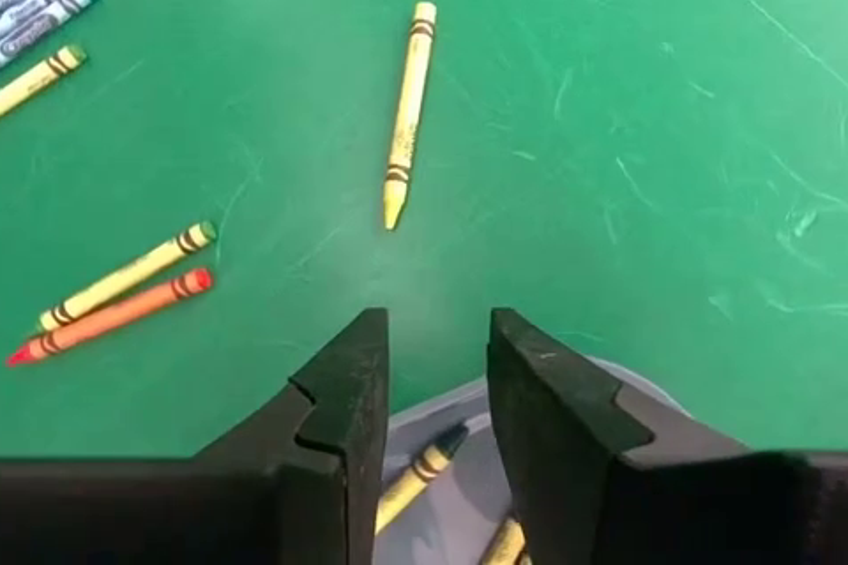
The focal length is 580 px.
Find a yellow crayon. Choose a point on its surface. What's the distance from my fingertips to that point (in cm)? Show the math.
Where the fingertips would meet: pixel (448, 341), depth ≈ 10.9 cm
Yellow crayon: pixel (394, 188), depth ≈ 21.9 cm
Ahead = object depth - fingertip depth = 21.9 - 10.9 = 11.0 cm
Right of the fingertips ≈ -1.0 cm
Down from the fingertips ≈ -4.0 cm
Distance = sqrt(ahead^2 + right^2 + down^2) = sqrt(11.0^2 + (-1.0)^2 + (-4.0)^2) = 11.7 cm
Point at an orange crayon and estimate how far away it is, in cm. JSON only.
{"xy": [188, 285], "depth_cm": 22.6}
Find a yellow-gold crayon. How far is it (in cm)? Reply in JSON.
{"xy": [57, 64], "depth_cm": 25.3}
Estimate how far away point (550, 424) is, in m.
0.076
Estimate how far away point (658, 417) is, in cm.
6.7
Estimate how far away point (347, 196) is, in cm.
22.9
